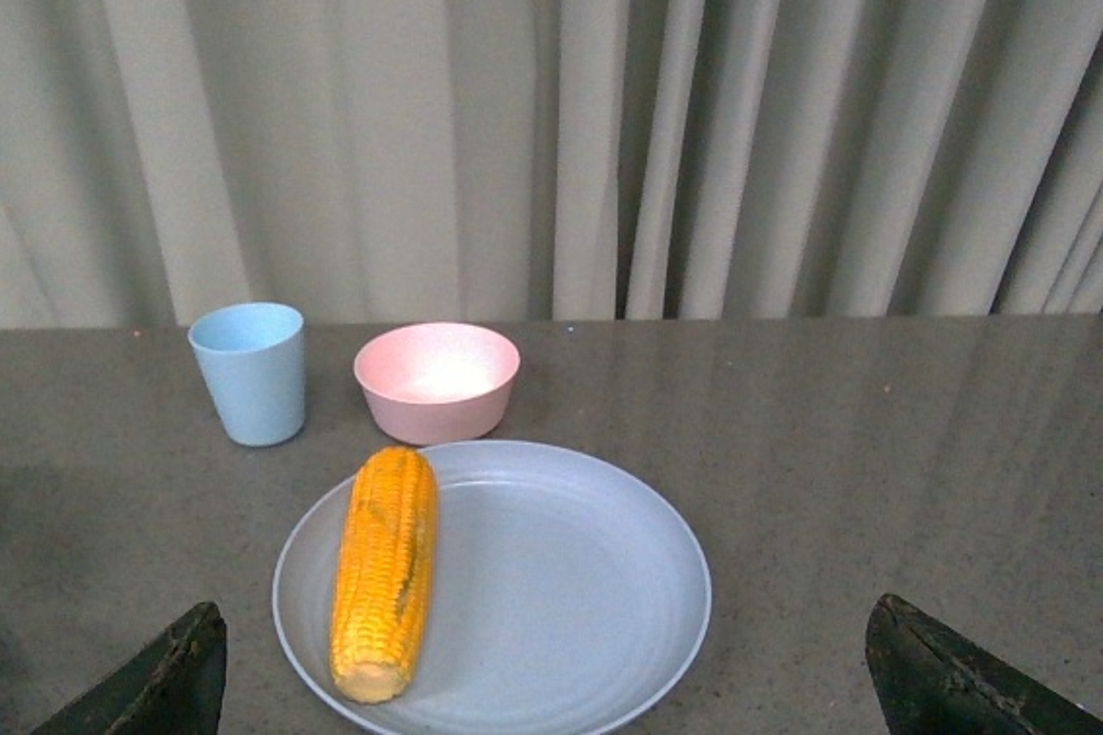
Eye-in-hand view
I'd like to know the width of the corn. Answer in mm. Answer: 46 millimetres
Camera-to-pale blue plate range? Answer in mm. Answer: 417 millimetres
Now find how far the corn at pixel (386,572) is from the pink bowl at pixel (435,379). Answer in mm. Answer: 256 millimetres
